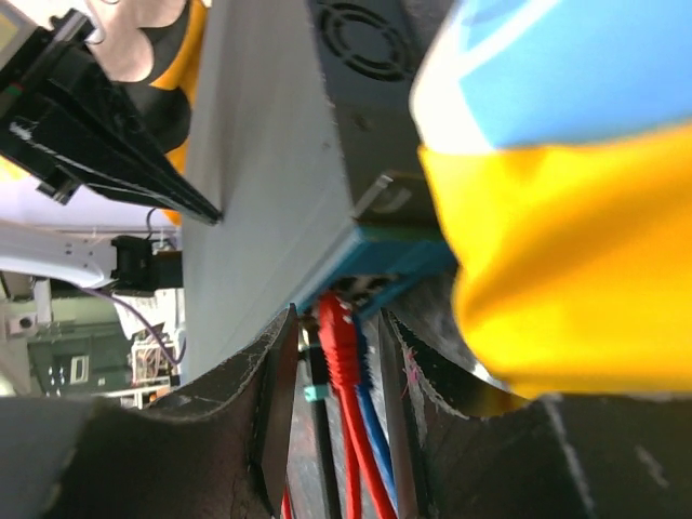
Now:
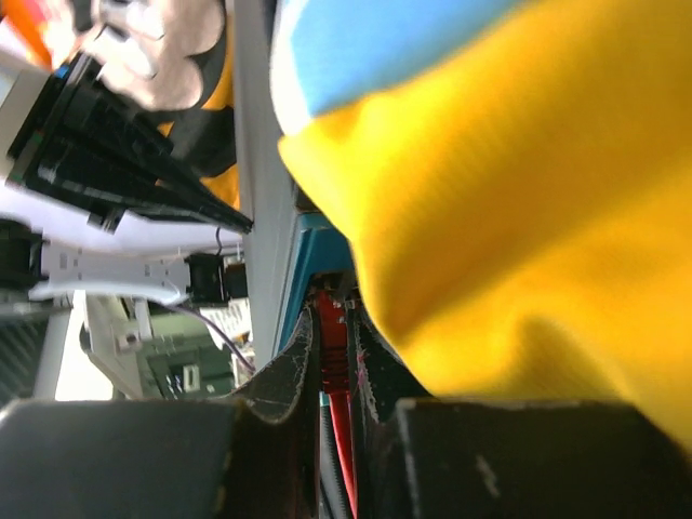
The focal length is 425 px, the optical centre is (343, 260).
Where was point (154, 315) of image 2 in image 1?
[54, 297]
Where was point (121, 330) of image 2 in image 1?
[12, 312]
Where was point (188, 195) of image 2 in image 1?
[161, 177]
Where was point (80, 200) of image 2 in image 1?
[43, 167]
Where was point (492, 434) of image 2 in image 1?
on the gripper
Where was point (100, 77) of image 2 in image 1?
[86, 39]
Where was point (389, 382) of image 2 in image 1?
[447, 379]
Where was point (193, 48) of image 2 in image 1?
[149, 20]
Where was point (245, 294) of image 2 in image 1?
[179, 284]
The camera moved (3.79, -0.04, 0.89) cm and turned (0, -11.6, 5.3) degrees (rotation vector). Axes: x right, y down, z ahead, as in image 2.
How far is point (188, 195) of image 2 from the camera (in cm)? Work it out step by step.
Match in image 1: (161, 177)
Lens distortion: small
Corrected for the turn = (161, 177) rotated by (0, 11.6, -5.3) degrees = (250, 195)
Shift in x = 250 - 188 = 62 px
Pixels from centre = 250 - 343 = -93 px
Depth = (focal length · move right - pixels from centre · move ahead) / shift = (425 · 3.79 - (-93) · 0.89) / 62 = (1610.75 - (-82.77)) / 62 = 1693.52 / 62 = 27.3 cm
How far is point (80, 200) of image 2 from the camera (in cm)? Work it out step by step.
Match in image 1: (43, 167)
Lens distortion: small
Corrected for the turn = (43, 167) rotated by (0, 11.6, -5.3) degrees = (151, 199)
Shift in x = 151 - 80 = 71 px
Pixels from centre = 151 - 343 = -192 px
Depth = (focal length · move right - pixels from centre · move ahead) / shift = (425 · 3.79 - (-192) · 0.89) / 71 = (1610.75 - (-170.88)) / 71 = 1781.63 / 71 = 25.1 cm
